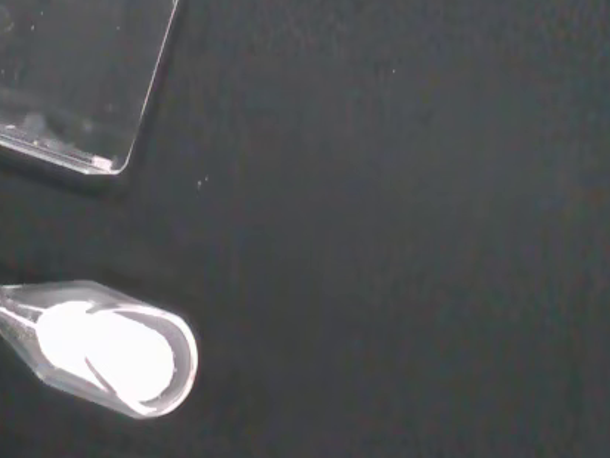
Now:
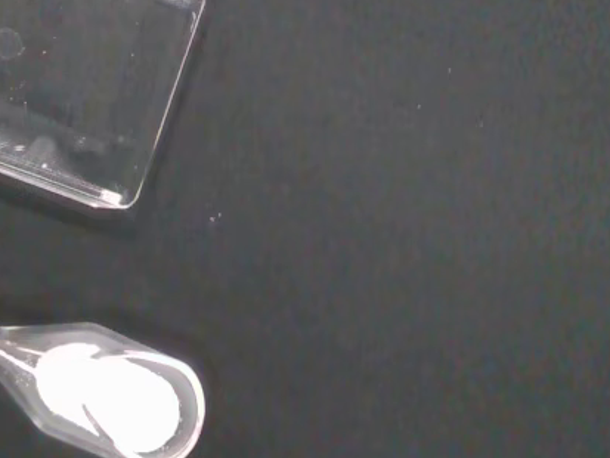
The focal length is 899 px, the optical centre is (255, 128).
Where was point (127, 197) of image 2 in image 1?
[117, 163]
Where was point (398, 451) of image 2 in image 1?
[381, 394]
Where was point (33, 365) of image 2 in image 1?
[34, 321]
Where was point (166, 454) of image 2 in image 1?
[163, 401]
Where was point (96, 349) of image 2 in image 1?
[92, 304]
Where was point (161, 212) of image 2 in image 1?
[150, 176]
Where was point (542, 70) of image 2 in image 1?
[510, 34]
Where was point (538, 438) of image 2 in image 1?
[514, 379]
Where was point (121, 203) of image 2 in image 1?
[112, 168]
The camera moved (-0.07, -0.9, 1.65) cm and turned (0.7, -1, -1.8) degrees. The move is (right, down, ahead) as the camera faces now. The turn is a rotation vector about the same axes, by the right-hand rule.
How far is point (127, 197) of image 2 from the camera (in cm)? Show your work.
Match in image 1: (117, 163)
Lens distortion: small
Corrected for the turn = (117, 163) rotated by (-0.7, 1, 1.8) degrees = (132, 170)
Shift in y = 170 - 197 = -27 px
Pixels from centre = 170 - 128 = 42 px
Depth = (focal length · move down - pixels from centre · move ahead) / shift = (899 · (-0.9) - 42 · 1.65) / (-27) = (-809.1 - 69.3) / (-27) = -878.4 / (-27) = 32.5 cm
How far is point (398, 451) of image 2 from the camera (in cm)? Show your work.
Match in image 1: (381, 394)
Lens distortion: small
Corrected for the turn = (381, 394) rotated by (-0.7, 1, 1.8) degrees = (389, 411)
Shift in y = 411 - 451 = -40 px
Pixels from centre = 411 - 128 = 283 px
Depth = (focal length · move down - pixels from centre · move ahead) / shift = (899 · (-0.9) - 283 · 1.65) / (-40) = (-809.1 - 466.95) / (-40) = -1276.05 / (-40) = 31.9 cm
